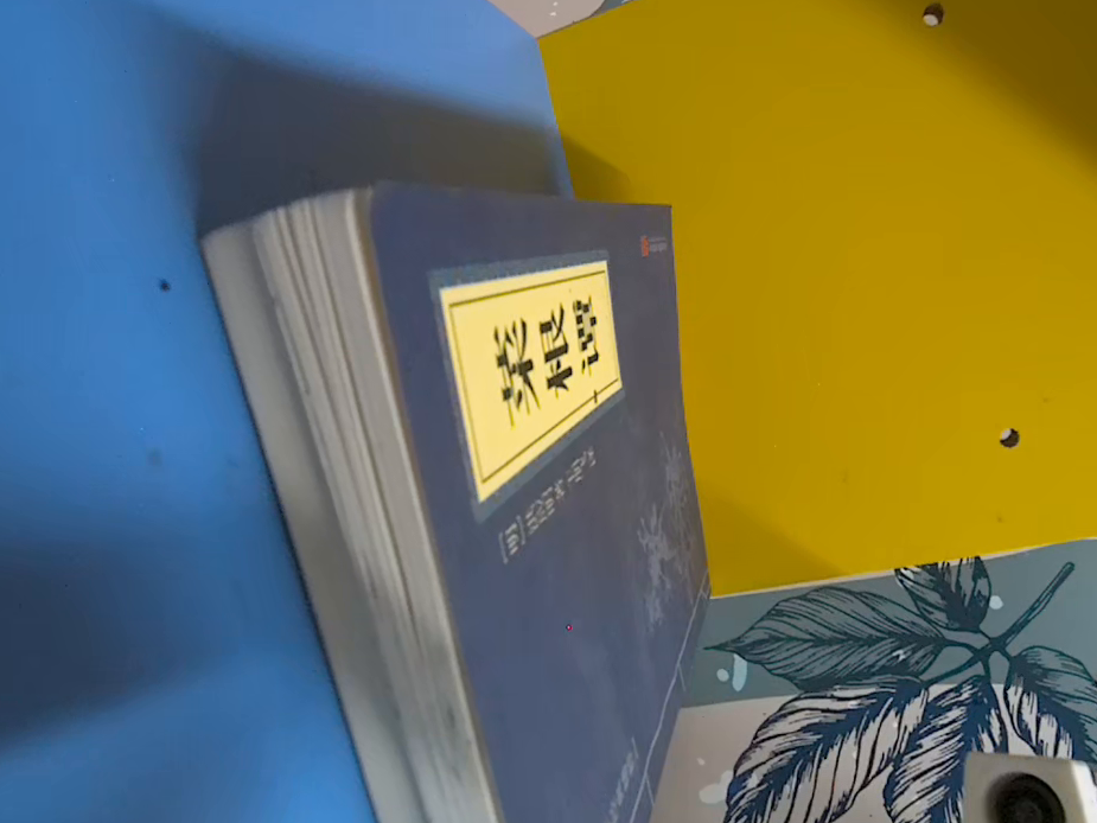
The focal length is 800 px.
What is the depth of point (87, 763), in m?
0.082
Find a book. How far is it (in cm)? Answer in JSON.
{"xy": [452, 330], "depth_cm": 11.7}
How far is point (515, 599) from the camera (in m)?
0.127
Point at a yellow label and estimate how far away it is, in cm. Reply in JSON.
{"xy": [530, 325], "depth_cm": 14.6}
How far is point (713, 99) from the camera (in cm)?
27.2
